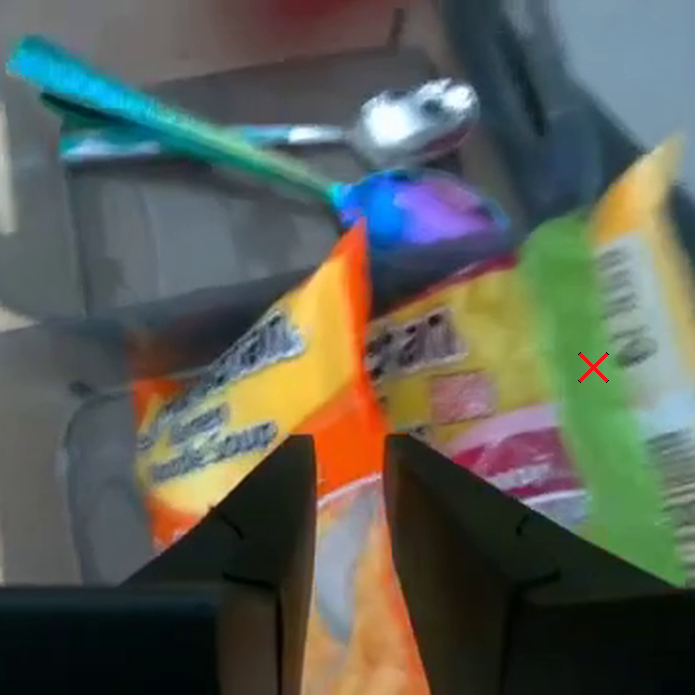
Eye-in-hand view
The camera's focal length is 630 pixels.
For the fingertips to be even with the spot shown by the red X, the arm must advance 27 mm.
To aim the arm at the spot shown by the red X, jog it 55 mm right and 6 mm up.
